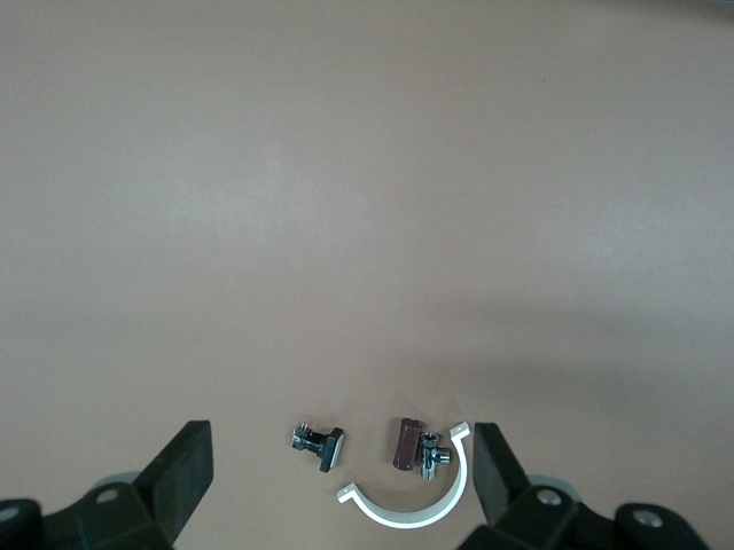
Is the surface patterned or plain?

The surface is plain greyish beige, with soft shadows and faint glare.

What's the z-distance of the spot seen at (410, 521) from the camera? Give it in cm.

59.4cm

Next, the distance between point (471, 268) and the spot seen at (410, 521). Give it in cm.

35.0cm

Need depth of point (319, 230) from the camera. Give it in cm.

58.9cm

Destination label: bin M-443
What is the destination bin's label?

The destination bin's label is M-443.

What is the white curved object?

It is a C-shaped white piece with small squared ends, resembling a handle.

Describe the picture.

A black two-fingered gripper is over a plain greyish-beige surface holding a white curved piece, a dark brown cylinder-like piece and two small dark, shiny fittings.

